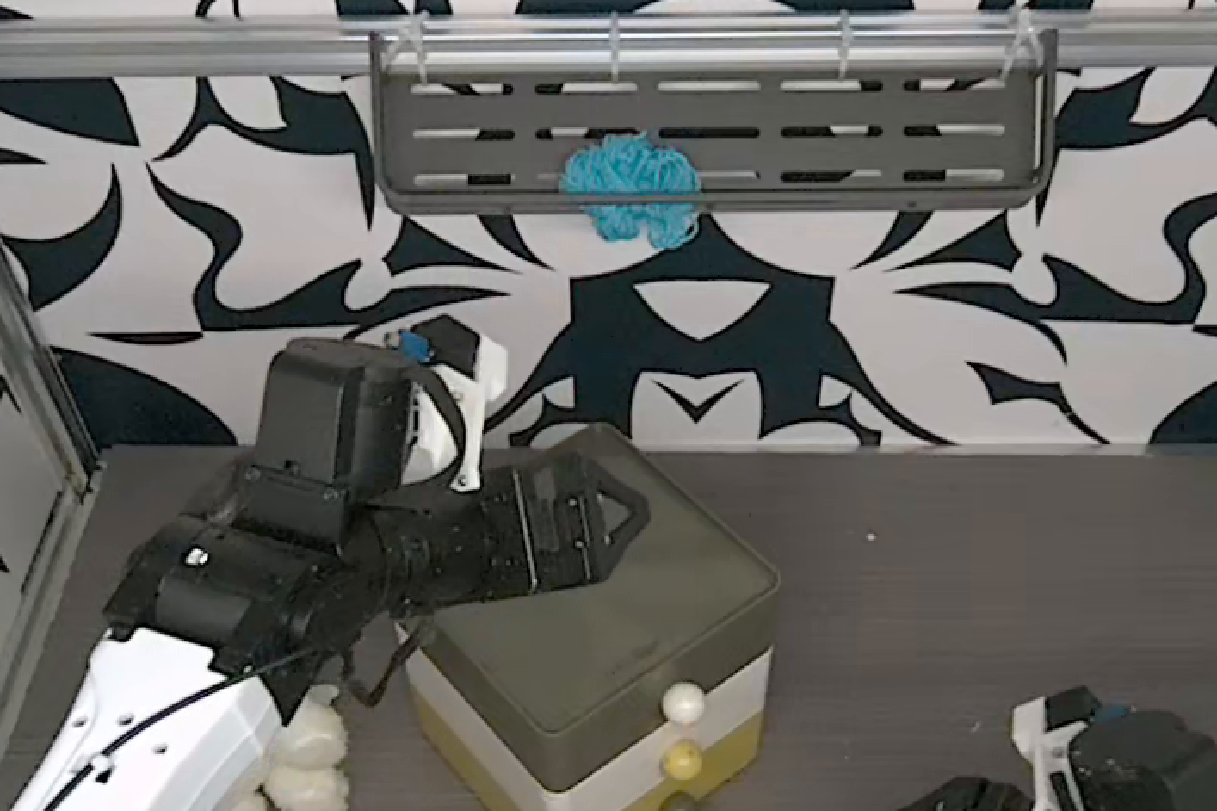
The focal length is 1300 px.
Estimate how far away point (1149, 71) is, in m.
0.991
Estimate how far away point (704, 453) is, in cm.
124.9
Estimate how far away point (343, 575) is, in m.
0.543
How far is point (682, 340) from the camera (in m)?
1.178
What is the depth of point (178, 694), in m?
0.483
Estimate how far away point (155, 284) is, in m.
1.125
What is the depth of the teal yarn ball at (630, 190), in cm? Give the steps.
Real size ≈ 9.7 cm
Endpoints: (562, 190), (698, 190)
Size in pixels = 698 − 562 = 136 px
Distance = focal length × real size / size in pixels = 1300 × 9.7 / 136 = 92.7 cm
